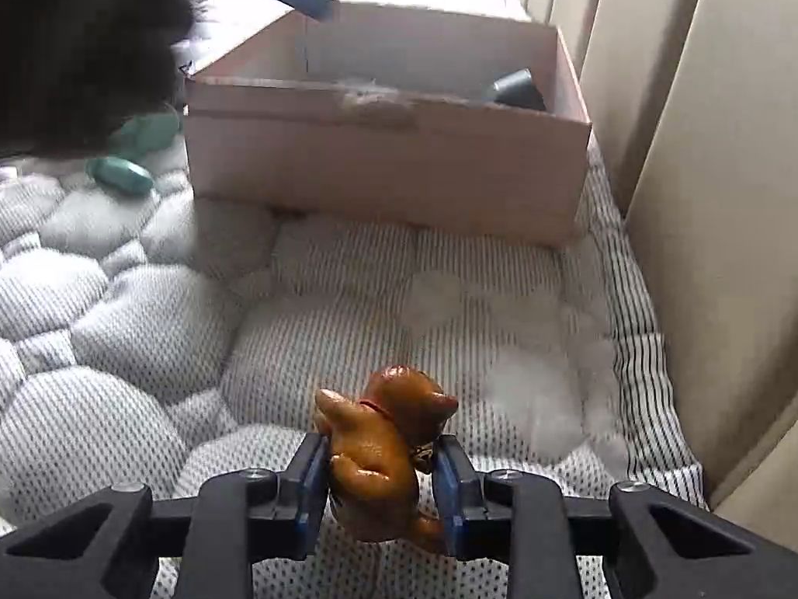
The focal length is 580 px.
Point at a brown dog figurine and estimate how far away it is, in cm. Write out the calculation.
Location: (384, 433)
Opposite edges: (373, 541), (390, 367)
Span in the image = √((390 - 373)² + (541 - 367)²) = 175 px
Actual span ≈ 4.1 cm
Depth = focal length · actual span / span in the image = 580 · 4.1 / 175 = 13.6 cm
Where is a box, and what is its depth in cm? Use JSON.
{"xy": [359, 114], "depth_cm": 25.7}
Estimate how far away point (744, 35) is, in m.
0.180
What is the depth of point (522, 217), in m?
0.275
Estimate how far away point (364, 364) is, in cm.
22.0
